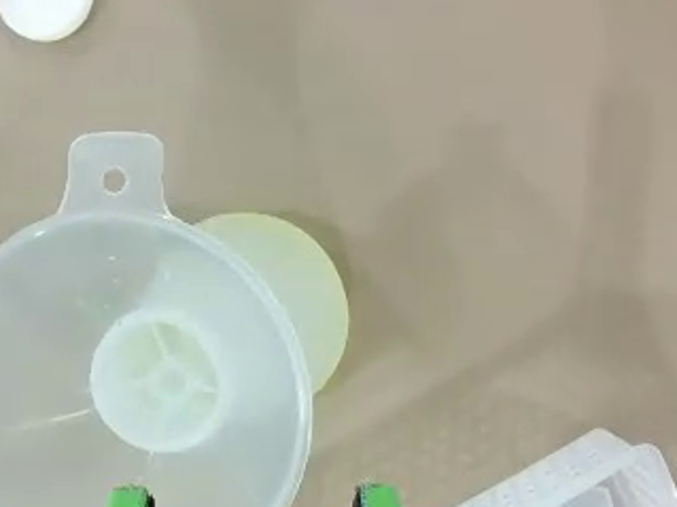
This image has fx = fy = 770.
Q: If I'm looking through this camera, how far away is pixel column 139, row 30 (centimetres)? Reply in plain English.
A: Along the camera's viewing axis, pixel column 139, row 30 is 39.2 cm out.
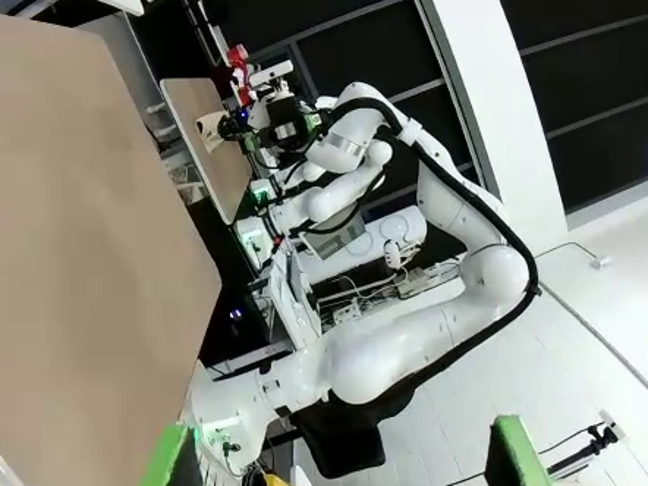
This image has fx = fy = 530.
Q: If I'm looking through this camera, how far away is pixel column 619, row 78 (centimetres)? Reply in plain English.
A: Along the camera's viewing axis, pixel column 619, row 78 is 451.0 cm out.
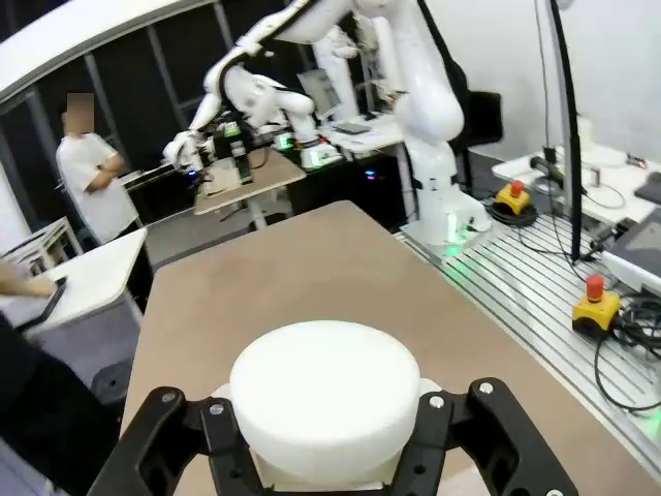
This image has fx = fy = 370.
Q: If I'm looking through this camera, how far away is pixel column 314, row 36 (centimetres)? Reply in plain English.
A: Along the camera's viewing axis, pixel column 314, row 36 is 75.4 cm out.
